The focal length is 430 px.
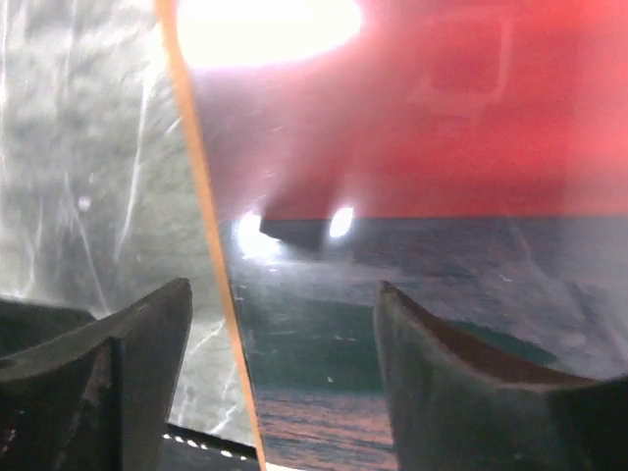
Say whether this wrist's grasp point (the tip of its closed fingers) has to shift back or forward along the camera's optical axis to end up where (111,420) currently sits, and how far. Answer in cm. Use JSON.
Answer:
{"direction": "back", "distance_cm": 6.5}

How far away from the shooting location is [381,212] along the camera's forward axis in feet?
0.520

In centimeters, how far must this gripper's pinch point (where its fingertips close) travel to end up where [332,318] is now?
4.3

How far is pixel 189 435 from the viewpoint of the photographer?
24.6 centimetres

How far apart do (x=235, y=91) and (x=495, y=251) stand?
110mm

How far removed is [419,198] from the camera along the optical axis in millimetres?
152

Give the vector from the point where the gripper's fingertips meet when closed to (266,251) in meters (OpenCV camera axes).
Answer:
(-0.009, -0.011, 0.031)

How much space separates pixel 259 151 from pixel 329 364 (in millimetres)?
99

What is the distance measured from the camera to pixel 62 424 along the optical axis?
6.7cm

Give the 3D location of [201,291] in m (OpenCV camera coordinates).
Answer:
(-0.054, 0.027, 0.202)

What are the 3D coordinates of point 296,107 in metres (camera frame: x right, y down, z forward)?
(-0.006, -0.046, 0.153)

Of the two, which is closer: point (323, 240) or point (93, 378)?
point (93, 378)

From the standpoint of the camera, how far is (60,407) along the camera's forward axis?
66 millimetres

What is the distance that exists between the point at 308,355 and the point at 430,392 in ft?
0.379

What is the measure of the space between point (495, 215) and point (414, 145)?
0.118 feet

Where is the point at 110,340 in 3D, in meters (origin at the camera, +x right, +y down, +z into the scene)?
(-0.042, 0.022, 0.086)

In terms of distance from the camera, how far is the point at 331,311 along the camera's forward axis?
181mm

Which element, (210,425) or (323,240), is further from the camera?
(210,425)

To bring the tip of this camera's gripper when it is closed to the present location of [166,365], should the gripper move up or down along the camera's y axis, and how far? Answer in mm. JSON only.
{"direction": "down", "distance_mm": 18}

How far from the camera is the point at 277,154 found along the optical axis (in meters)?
0.162

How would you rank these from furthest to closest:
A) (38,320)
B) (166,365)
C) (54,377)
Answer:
(38,320) → (166,365) → (54,377)

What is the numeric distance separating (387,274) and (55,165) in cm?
16.5

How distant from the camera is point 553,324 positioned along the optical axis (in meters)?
0.154

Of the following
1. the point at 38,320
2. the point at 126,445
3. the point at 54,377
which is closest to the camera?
the point at 54,377

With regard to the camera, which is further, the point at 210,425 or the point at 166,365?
the point at 210,425

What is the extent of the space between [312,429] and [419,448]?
0.131 m

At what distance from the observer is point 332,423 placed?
8.04 inches
